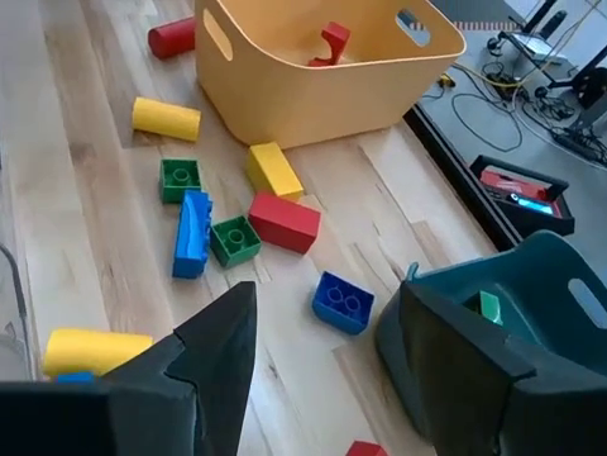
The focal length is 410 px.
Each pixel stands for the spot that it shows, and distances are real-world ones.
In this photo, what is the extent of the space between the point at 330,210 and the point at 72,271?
236 mm

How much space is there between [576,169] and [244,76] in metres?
2.758

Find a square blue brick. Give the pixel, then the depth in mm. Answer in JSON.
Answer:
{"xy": [343, 302], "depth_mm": 335}

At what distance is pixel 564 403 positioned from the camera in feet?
0.167

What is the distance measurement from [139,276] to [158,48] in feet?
0.907

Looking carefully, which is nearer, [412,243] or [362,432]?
[362,432]

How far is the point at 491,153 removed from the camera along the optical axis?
2.300 meters

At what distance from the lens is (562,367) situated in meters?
0.063

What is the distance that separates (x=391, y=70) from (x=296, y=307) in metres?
0.235

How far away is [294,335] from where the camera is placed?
1.060ft

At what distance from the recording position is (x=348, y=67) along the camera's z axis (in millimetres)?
348

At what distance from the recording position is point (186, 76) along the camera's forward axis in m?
0.452

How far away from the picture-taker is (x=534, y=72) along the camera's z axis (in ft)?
9.584

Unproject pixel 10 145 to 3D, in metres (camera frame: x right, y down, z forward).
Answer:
(-0.247, -0.070, 0.330)

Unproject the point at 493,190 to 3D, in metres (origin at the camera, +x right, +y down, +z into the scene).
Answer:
(0.605, -0.118, 1.323)

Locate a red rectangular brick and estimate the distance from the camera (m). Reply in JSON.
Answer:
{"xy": [283, 222], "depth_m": 0.344}

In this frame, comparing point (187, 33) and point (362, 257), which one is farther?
point (187, 33)

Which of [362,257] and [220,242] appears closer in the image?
[220,242]

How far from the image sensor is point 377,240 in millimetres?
411

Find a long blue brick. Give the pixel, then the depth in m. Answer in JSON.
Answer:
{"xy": [192, 233], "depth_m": 0.305}
